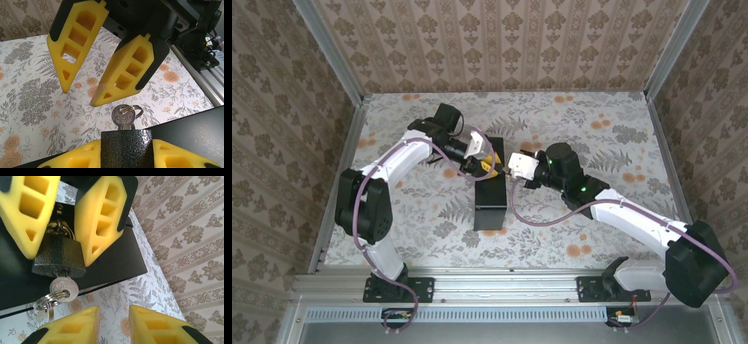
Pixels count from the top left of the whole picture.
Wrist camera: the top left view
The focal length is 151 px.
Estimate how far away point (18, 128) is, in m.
0.324
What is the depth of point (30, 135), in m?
0.311
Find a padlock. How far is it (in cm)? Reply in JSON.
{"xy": [126, 154], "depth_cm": 8.3}
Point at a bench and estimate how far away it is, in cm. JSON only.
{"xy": [34, 104], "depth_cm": 36.4}
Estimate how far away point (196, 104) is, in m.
0.340
